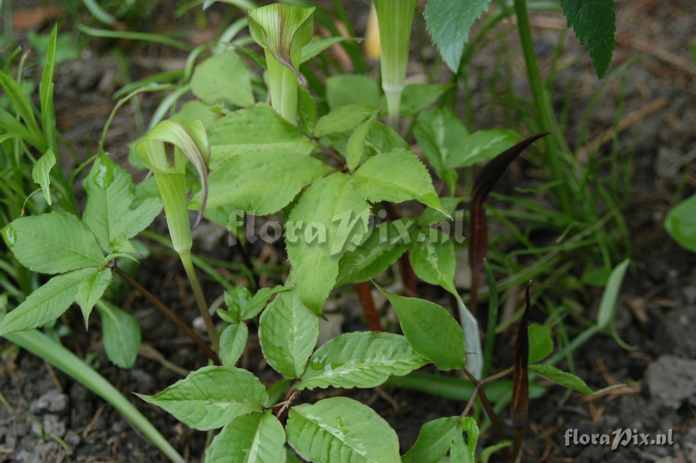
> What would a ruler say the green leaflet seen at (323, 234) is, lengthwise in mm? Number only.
77
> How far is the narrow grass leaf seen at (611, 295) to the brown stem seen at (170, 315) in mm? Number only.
320
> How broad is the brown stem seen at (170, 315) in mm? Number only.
5
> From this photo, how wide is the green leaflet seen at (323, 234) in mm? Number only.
42
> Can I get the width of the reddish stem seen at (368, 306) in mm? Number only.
8
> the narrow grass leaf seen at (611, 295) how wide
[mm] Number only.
12
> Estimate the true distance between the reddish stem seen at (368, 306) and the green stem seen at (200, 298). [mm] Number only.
126
